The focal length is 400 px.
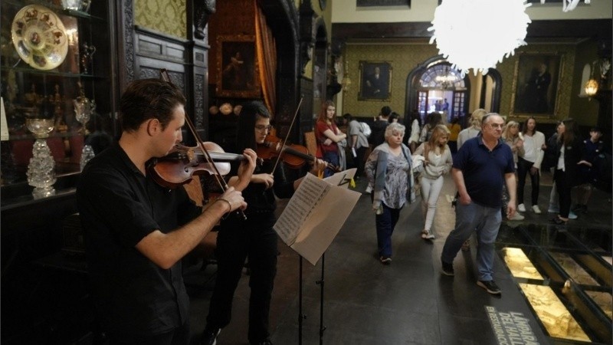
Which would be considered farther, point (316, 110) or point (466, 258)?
point (316, 110)

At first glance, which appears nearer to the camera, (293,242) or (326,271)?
(293,242)

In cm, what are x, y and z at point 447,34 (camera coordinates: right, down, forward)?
(137, -135, 394)

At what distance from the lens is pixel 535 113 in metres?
12.6

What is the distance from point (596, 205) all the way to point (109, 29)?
793cm

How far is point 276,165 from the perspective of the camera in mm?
2668

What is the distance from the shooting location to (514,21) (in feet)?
11.8

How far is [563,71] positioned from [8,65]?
14.0 metres

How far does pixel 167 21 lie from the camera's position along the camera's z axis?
3.28m

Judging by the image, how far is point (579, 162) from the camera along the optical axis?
569 cm

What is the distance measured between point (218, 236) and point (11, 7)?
179 centimetres

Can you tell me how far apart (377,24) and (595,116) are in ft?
20.4

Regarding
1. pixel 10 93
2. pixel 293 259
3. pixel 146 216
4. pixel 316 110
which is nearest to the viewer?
pixel 146 216

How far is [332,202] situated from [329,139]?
4.07 meters

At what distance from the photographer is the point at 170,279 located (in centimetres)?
148

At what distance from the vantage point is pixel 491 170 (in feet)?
11.6

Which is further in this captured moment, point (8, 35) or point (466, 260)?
point (466, 260)

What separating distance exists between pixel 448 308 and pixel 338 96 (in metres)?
10.9

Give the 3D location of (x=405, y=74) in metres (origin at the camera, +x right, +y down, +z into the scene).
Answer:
(3.28, -3.23, 13.35)

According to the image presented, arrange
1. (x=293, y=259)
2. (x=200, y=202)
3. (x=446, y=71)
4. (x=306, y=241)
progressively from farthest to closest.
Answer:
(x=446, y=71) > (x=293, y=259) > (x=200, y=202) > (x=306, y=241)

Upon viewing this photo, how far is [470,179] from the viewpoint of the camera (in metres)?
3.60

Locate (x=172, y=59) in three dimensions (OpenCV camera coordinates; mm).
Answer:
(-1109, -932, 3328)

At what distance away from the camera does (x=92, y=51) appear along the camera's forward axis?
107 inches
